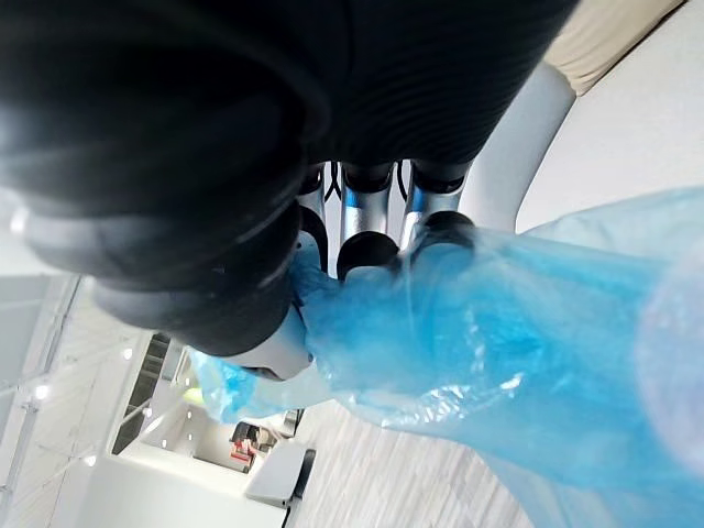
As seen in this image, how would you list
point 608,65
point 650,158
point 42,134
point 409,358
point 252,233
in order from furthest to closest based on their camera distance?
point 608,65 > point 650,158 > point 409,358 > point 252,233 > point 42,134

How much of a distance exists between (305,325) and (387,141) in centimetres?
5.2

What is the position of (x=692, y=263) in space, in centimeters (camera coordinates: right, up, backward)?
(15.8, 0.6, -14.7)

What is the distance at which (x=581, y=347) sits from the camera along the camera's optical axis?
73 mm

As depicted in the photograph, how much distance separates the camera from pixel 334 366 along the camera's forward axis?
9.3cm

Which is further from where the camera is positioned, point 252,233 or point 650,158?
point 650,158

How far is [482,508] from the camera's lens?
98.5 centimetres

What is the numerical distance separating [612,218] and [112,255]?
0.628 ft

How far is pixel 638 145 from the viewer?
470 millimetres

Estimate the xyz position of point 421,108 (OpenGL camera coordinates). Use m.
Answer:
(0.015, 0.032, -0.064)

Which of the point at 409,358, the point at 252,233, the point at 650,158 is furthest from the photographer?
the point at 650,158

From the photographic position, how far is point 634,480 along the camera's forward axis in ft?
0.265

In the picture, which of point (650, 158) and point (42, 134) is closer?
point (42, 134)

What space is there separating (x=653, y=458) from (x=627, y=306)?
4.4 centimetres

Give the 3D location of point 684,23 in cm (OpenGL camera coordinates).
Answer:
(49.2, 36.2, -45.1)

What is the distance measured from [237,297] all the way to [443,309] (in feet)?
0.172

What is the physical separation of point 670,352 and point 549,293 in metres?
0.065

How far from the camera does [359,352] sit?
3.56 inches

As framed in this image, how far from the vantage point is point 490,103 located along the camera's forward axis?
0.069m

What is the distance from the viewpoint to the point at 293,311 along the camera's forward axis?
8.8 centimetres

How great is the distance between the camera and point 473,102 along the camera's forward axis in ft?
0.221

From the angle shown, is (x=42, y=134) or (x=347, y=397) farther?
(x=347, y=397)

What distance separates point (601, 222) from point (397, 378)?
128 millimetres
